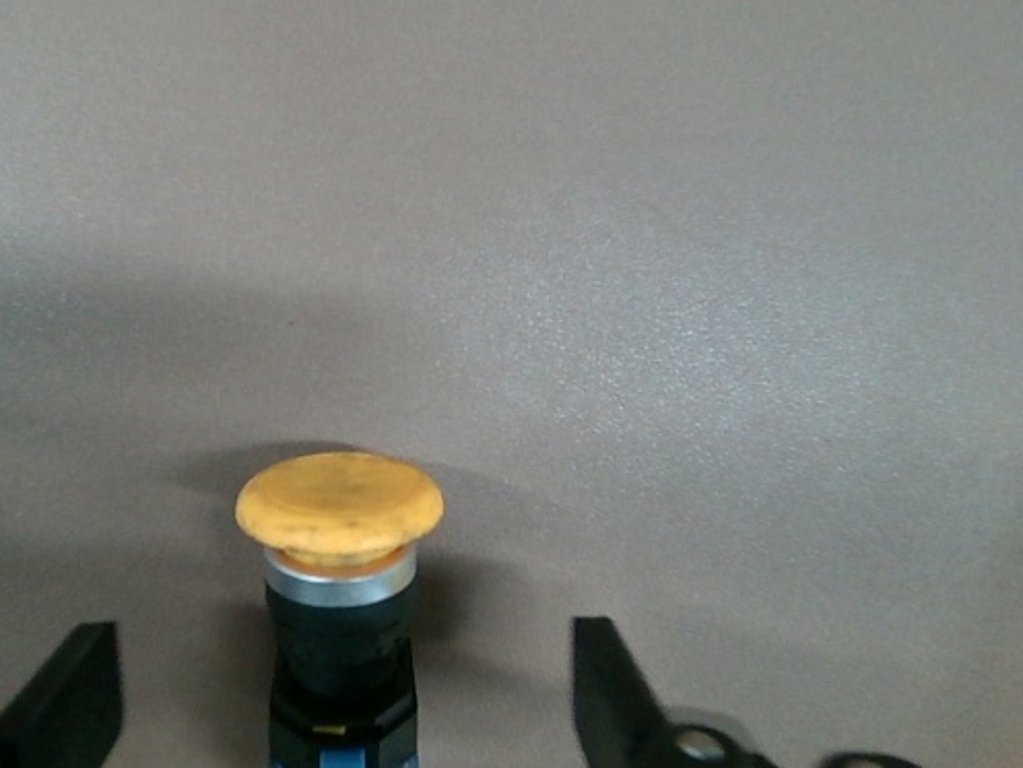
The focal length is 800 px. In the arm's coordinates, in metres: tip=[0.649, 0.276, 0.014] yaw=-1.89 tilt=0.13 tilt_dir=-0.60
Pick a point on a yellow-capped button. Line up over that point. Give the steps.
Yellow-capped button: at (339, 622)
Spot straight below the gripper: (346, 637)
Gap right in the image ≈ -0.001 m
Gap up in the image ≈ 0.010 m
Image right, in the arm's axes = (cos(yaw), sin(yaw)) = (cos(-1.89), sin(-1.89)) = (-0.314, -0.949)
Image up, in the arm's axes = (-sin(yaw), cos(yaw)) = (0.949, -0.314)
Move = gap right · image right + gap up · image up = -0.001 · (-0.314, -0.949) + 0.010 · (0.949, -0.314) = (0.010, -0.002) m
Target = tip + move = (0.649, 0.276) + (0.010, -0.002) = (0.659, 0.274) m
Length of the move = √(0.010² + (-0.002)²) = 0.010 m
Lined up before the move (within 0.02 m)? 0.010 < 0.02, so yes
